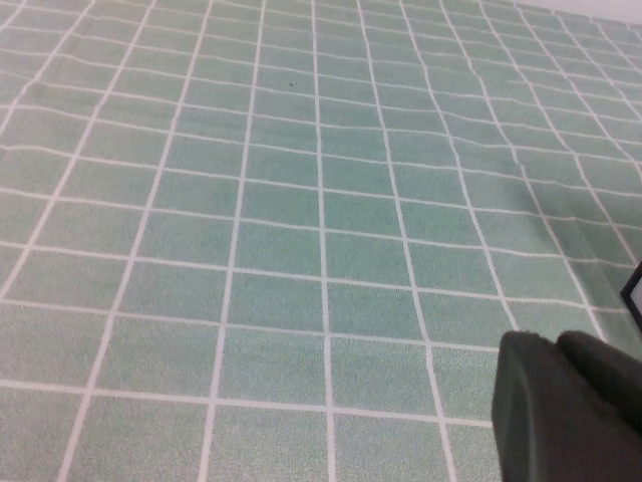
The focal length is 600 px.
For the point at <113, 175> and the point at <584, 388>, which is farther from the camera? the point at <113, 175>
Compute the depth of the point at <25, 40> in camera coordinates. Use m. Round it. ~0.45 meters
Let me check the distance from the point at <177, 18> to the point at <25, 40>. Use m. Round it. ~0.13 meters
